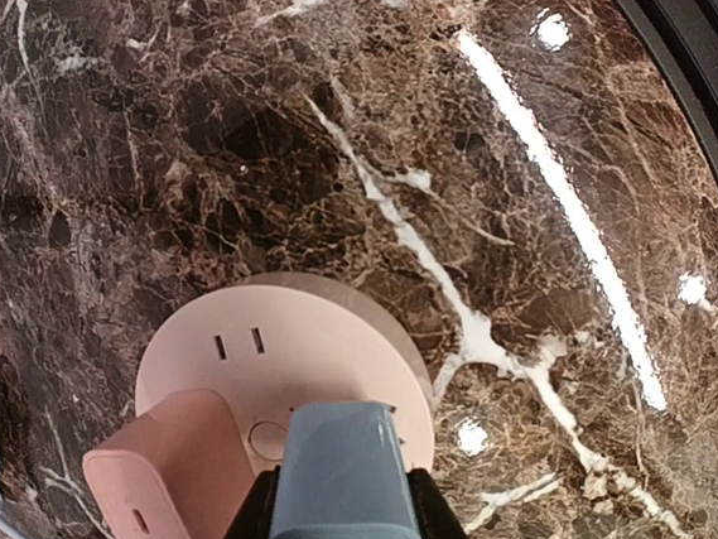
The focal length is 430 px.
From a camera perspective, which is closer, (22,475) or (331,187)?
(331,187)

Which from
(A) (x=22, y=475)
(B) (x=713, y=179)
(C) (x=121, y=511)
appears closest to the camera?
(C) (x=121, y=511)

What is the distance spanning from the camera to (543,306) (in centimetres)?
13.8

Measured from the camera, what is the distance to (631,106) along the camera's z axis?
0.125 metres

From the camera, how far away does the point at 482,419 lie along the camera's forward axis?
0.477 ft

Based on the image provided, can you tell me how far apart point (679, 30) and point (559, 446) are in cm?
16.6

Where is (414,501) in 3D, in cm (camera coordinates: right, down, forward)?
(1.2, 4.7, 7.9)

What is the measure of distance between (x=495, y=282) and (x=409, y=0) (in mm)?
102

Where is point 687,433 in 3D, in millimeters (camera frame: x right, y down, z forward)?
(137, 68, 135)

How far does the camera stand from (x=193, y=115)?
146mm

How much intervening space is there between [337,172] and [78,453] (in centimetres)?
18.7

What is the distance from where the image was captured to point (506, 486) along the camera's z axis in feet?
0.484

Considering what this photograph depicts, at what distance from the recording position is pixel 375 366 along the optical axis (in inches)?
4.64

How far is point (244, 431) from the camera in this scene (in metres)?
0.126

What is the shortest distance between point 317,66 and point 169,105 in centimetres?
5.9

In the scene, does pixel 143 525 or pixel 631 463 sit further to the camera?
pixel 631 463

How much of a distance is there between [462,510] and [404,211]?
0.118m

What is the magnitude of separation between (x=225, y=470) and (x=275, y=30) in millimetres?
147

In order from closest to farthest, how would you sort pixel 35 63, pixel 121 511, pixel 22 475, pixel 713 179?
pixel 121 511
pixel 713 179
pixel 35 63
pixel 22 475

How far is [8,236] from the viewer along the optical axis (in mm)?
165

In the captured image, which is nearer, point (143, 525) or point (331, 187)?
point (143, 525)

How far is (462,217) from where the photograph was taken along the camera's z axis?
0.454 ft

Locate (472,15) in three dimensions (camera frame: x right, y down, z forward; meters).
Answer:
(0.040, -0.087, 0.129)
